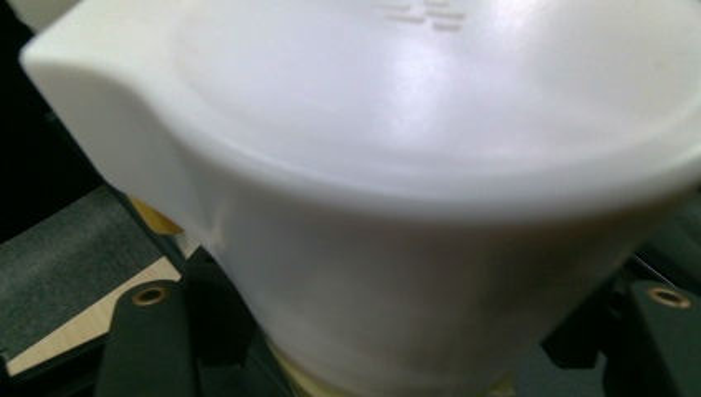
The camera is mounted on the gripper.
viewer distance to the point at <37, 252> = 126 cm
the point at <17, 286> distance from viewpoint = 118 cm
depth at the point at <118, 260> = 125 cm
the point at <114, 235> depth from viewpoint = 132 cm
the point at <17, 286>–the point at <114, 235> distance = 31 cm
